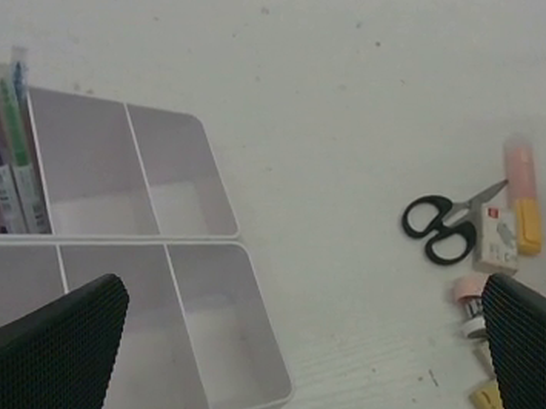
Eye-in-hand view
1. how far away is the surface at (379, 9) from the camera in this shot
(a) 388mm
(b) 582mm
b
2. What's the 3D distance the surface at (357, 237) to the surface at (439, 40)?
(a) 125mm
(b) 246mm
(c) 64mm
b
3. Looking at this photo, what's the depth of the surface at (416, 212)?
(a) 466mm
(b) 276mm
a
